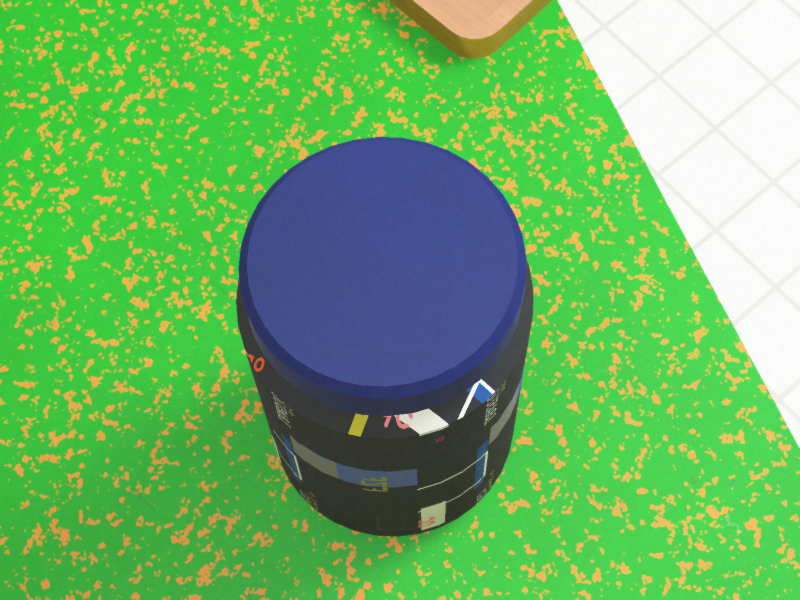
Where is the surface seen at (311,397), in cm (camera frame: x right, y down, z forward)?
(-1.9, 2.1, 31.9)

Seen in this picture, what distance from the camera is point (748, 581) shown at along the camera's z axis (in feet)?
1.315

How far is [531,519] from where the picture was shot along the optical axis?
0.409m

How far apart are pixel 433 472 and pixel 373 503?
0.026 meters

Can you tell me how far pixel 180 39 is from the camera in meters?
0.472

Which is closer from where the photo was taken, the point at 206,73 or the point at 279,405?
the point at 279,405

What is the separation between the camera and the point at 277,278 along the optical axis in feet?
1.037

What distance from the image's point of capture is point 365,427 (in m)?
0.322

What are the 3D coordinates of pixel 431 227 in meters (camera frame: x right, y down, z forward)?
(0.007, -0.016, 0.320)

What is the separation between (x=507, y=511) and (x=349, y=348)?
0.388ft

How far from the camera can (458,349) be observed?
1.013ft

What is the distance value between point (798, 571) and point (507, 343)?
0.437ft

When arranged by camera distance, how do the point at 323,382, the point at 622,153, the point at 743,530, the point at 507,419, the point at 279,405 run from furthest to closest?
the point at 622,153
the point at 743,530
the point at 507,419
the point at 279,405
the point at 323,382

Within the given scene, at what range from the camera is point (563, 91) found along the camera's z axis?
1.516 feet

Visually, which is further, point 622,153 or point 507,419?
point 622,153

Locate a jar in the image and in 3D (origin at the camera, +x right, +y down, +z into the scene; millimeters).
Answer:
(387, 331), at (-3, 7, 311)

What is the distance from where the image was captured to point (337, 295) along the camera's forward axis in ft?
1.031

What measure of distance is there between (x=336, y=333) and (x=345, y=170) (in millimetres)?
39
